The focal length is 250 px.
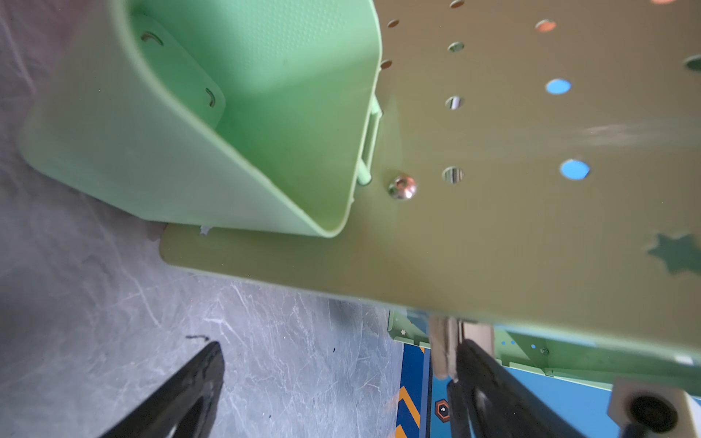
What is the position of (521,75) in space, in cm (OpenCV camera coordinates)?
(6.3, -4.6, 8.6)

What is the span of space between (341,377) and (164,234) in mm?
286

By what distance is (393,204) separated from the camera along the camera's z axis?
85mm

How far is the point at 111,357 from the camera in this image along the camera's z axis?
109 millimetres

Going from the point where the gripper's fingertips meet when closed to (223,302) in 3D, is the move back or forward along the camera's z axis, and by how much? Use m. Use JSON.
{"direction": "forward", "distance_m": 0.066}

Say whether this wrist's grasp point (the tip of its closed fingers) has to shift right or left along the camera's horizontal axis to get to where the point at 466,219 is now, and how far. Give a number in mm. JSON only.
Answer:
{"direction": "right", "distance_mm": 37}

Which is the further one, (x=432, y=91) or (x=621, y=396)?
(x=621, y=396)

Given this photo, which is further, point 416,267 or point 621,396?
point 621,396

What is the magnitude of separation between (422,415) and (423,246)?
773 mm

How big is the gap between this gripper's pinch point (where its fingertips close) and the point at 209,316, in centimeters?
10.0

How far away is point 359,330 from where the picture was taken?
0.375 meters

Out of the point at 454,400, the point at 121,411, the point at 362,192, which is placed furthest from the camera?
the point at 454,400

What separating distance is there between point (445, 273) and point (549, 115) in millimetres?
56

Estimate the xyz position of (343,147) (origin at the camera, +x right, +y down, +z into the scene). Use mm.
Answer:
(0, -23, 90)

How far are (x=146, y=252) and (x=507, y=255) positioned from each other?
0.152 metres

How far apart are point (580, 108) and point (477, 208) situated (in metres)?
0.041

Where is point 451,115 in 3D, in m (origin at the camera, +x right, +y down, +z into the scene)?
(0.040, -0.035, 0.091)

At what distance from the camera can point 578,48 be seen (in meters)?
0.082

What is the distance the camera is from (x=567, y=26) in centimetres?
8.7

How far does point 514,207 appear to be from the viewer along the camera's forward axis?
69 millimetres

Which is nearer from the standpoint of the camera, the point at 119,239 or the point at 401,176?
the point at 401,176

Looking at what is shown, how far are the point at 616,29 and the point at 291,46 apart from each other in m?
0.115

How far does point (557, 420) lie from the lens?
6.1cm

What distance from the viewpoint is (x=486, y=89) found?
8.9cm

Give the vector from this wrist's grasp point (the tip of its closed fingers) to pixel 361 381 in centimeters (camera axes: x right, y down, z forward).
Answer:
(2.9, 19.4, 29.0)

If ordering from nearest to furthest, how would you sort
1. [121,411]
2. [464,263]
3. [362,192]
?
[464,263]
[362,192]
[121,411]

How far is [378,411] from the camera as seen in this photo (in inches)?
18.55
